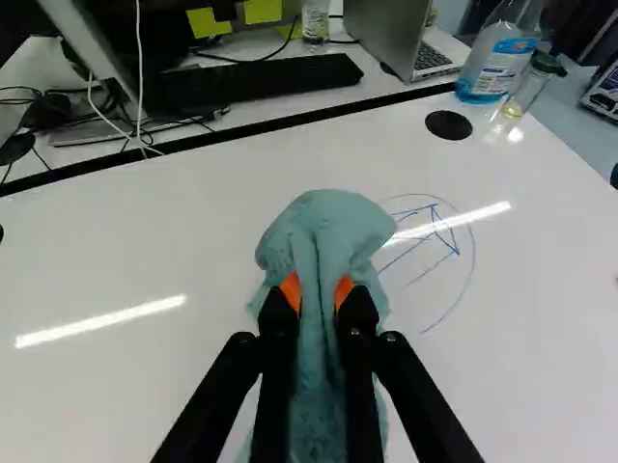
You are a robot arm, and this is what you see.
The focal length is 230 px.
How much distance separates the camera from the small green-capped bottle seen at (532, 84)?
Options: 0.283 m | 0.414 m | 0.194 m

0.414 m

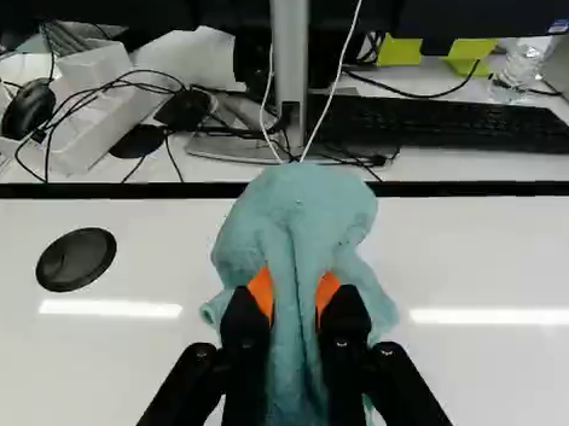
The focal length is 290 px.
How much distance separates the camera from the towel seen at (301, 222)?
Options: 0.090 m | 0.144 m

0.144 m

